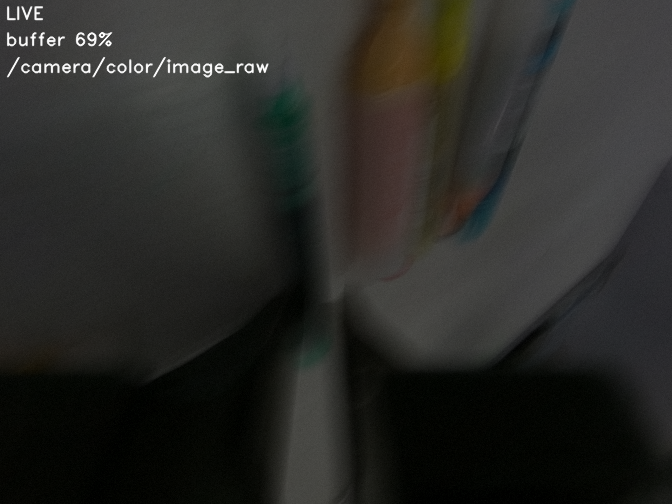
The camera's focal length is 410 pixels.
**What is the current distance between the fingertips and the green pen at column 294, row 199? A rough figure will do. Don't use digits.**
five centimetres

